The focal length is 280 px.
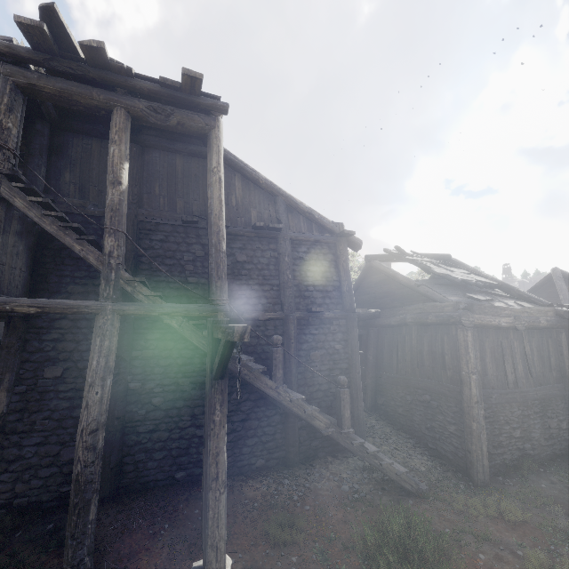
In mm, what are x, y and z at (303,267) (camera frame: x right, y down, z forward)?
(693, -628, 10312)

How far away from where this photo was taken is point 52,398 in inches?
284

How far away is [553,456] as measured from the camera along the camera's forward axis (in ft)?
32.2

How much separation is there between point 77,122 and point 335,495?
1293 centimetres

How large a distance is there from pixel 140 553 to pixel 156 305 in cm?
507

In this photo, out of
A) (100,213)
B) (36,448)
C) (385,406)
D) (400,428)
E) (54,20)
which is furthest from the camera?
(385,406)

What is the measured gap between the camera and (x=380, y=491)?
26.2 ft

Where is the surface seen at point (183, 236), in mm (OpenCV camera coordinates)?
(-3206, -1511, 9039)

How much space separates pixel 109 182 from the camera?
6484 millimetres

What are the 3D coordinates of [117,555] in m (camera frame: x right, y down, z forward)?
(-3.38, 5.49, 5.77)

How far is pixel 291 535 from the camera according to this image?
6430 mm

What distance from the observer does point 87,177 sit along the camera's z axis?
8.36 meters

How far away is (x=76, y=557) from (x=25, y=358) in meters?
4.59

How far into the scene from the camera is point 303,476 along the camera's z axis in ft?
27.9

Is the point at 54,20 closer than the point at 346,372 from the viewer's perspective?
Yes

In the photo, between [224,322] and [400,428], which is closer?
[224,322]

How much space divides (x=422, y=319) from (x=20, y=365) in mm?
12623

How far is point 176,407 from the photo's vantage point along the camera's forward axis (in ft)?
26.8

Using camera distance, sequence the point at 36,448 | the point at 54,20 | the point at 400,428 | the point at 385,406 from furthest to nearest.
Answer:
the point at 385,406, the point at 400,428, the point at 36,448, the point at 54,20

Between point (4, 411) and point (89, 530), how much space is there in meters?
3.74

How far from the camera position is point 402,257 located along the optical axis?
1328 centimetres

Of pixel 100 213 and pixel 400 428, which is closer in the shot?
pixel 100 213

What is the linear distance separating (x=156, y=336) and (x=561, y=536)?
10.9 meters
